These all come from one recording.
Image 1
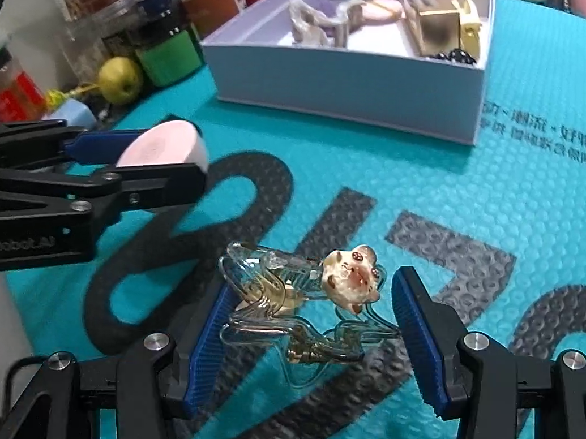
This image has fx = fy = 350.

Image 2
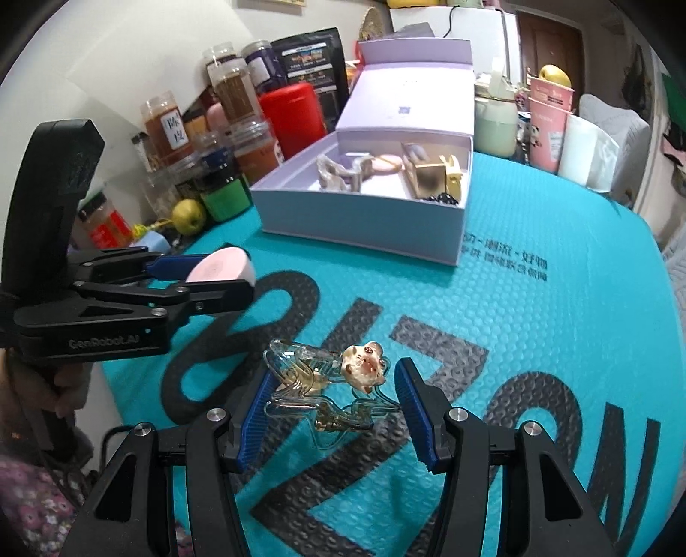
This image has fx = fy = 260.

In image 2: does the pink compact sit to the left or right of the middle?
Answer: left
